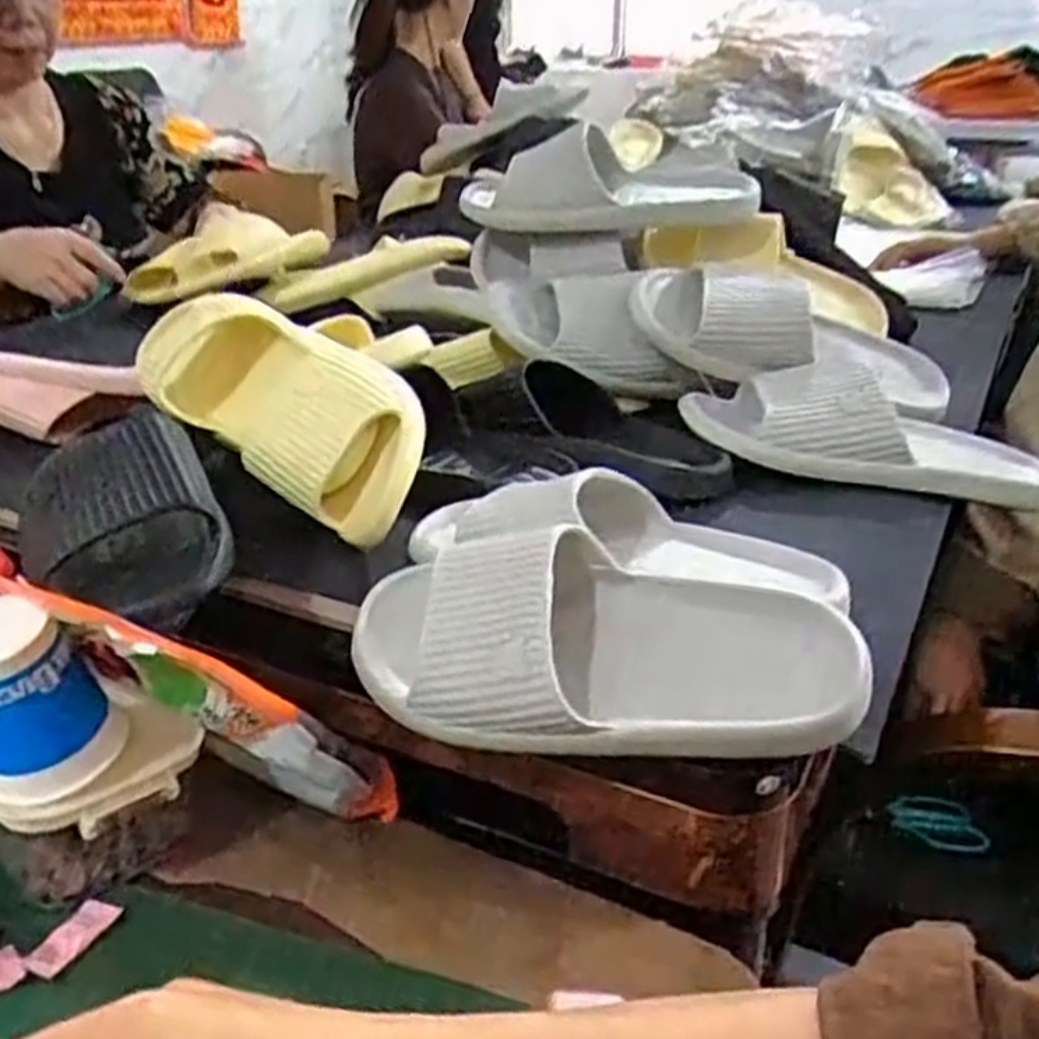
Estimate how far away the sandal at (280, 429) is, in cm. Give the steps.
Edge pixels: (158, 320), (409, 493)
Actual size ≈ 21.5 cm
Apparent size = √((409 − 158)² + (493 − 320)²) = 305 px
Focal length ≈ 1030 px
Distance = focal length × actual size ÷ apparent size = 1030 × 21.5 ÷ 305 = 72.6 cm
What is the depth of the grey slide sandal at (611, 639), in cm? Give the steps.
Edge pixels: (352, 632), (867, 646)
Actual size ≈ 26.3 cm
Apparent size = √((867 − 352)² + (646 − 632)²) = 515 px
Distance = focal length × actual size ÷ apparent size = 1030 × 26.3 ÷ 515 = 52.6 cm
